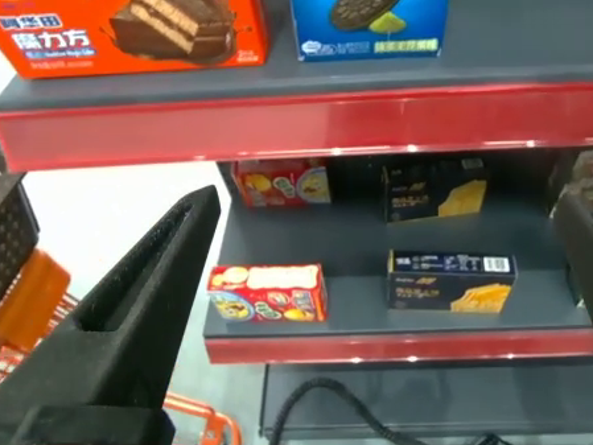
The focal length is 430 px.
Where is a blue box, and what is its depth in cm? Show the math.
Pixel: (398, 33)
Edge pixels: (295, 24), (445, 24)
Size in pixels = 445 − 295 = 150 px
Real size ≈ 9.6 cm
Depth = focal length × real size ÷ size in pixels = 430 × 9.6 ÷ 150 = 27.5 cm
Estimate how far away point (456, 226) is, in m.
0.689
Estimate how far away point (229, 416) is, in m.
0.972
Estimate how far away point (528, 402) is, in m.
0.898
